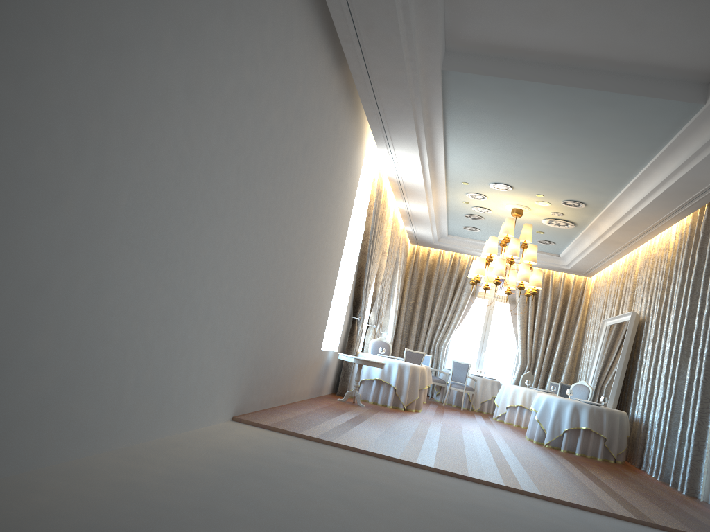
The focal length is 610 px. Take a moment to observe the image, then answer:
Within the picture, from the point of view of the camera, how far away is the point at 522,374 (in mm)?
16423

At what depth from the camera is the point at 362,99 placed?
795 cm

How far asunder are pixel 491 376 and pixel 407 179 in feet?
46.0

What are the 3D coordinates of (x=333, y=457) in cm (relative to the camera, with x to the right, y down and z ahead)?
(-19, 168, 540)

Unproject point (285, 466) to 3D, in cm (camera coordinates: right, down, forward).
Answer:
(-53, 151, 464)

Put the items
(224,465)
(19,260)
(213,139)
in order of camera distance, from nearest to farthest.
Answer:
(19,260) → (224,465) → (213,139)

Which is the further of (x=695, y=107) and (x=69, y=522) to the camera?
(x=695, y=107)

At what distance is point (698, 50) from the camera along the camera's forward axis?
6.16 m

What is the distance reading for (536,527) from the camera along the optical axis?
14.6 feet

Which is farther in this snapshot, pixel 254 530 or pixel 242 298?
pixel 242 298

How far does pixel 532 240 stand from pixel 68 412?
12987 mm

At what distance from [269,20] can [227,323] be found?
2640 millimetres

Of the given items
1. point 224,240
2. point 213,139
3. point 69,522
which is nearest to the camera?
point 69,522

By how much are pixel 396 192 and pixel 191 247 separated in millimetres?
8058

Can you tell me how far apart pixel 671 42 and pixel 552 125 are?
208 centimetres

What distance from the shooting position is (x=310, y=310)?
27.8 ft

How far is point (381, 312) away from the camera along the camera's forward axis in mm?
13901

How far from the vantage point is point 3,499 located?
2741 millimetres

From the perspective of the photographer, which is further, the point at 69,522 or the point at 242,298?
the point at 242,298

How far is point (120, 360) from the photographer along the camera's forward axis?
388cm

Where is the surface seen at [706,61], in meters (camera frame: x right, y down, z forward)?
(3.61, -2.10, 6.31)

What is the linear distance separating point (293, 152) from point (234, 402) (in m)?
2.63

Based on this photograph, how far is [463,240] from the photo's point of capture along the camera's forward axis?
53.9 feet
